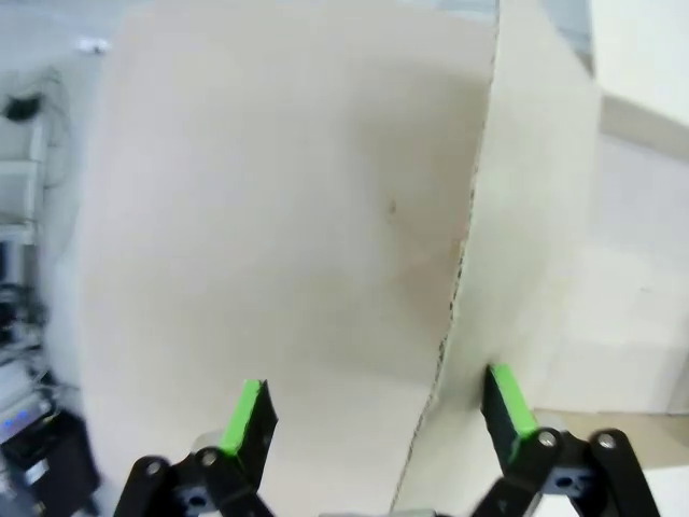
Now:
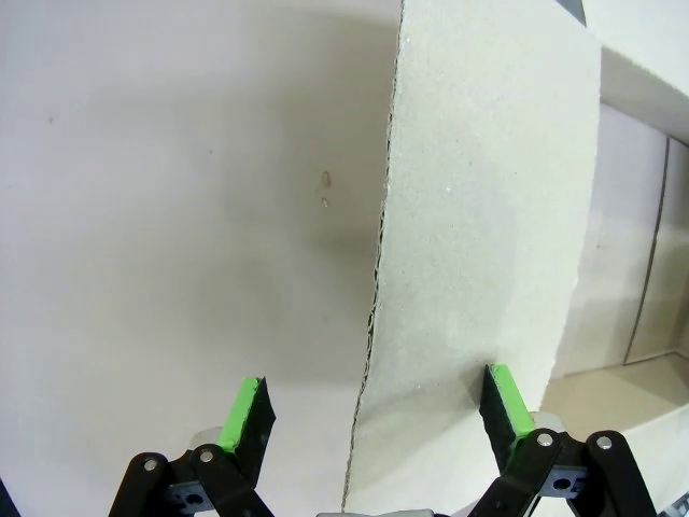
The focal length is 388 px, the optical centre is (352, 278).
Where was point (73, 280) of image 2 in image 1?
[190, 259]
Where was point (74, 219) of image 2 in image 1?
[197, 214]
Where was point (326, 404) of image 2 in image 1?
[373, 393]
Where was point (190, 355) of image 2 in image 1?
[270, 331]
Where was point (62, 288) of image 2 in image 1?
[180, 264]
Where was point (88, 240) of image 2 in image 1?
[206, 231]
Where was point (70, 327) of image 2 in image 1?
[181, 295]
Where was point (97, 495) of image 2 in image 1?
[169, 437]
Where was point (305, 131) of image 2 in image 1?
[377, 167]
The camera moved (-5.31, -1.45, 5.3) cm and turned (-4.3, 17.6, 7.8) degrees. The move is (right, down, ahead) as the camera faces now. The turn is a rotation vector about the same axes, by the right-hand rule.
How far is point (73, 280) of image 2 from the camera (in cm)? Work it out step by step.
Same point in image 1: (190, 259)
Lens distortion: too large to triangulate
Depth by eye ≈ 21.6 cm
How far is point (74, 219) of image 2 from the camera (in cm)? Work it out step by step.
Same point in image 1: (197, 214)
Lens distortion: too large to triangulate
Depth by eye ≈ 20.6 cm
